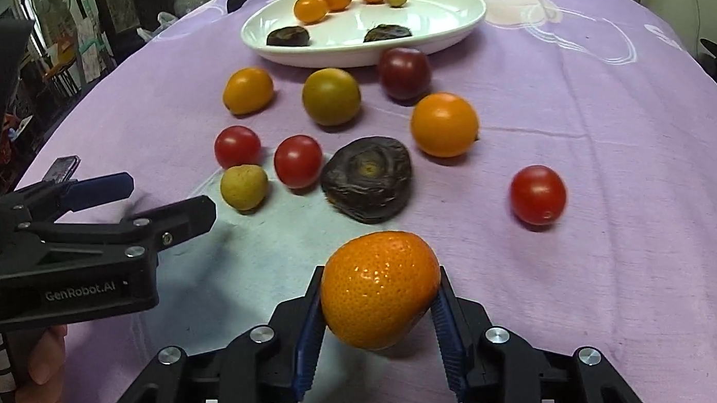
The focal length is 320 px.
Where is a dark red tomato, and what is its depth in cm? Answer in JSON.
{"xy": [538, 189], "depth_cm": 13.6}
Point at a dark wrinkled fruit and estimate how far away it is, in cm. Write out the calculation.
Position in the image: (369, 177)
Edge pixels: (321, 180), (411, 180)
Apparent size = 411 − 321 = 90 px
Real size ≈ 4.4 cm
Distance from the camera = focal length × real size / apparent size = 320 × 4.4 / 90 = 15.6 cm
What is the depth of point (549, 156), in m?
0.177
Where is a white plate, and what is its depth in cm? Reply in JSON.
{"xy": [440, 12], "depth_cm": 31.6}
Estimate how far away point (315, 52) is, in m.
0.215
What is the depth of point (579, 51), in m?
0.249
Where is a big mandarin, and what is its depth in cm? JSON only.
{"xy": [380, 282], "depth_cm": 8.9}
